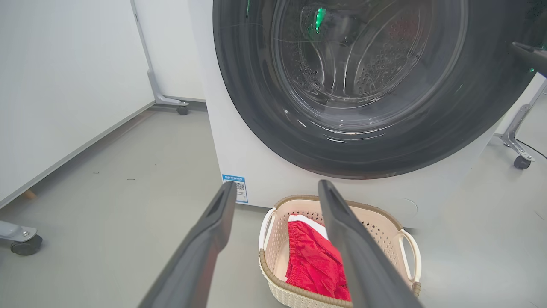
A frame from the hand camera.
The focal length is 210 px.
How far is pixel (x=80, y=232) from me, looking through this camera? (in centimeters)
Around 51.0 cm.
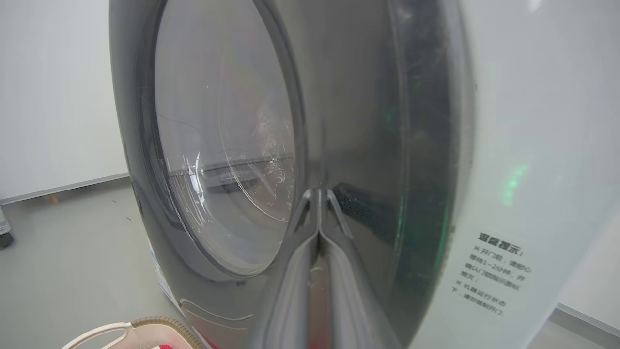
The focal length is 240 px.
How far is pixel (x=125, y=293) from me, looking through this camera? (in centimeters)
Around 58.9 cm.
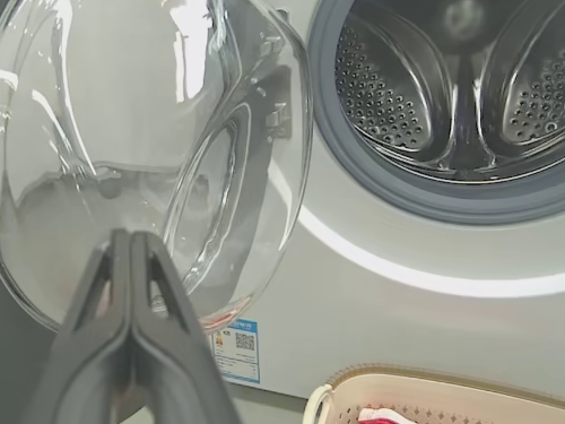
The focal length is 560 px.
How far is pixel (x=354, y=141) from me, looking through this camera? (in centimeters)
Around 59.2 cm.
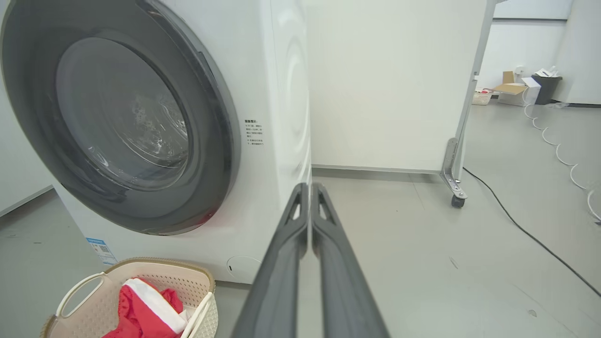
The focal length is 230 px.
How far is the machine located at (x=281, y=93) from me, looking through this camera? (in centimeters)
Around 40.8 cm.
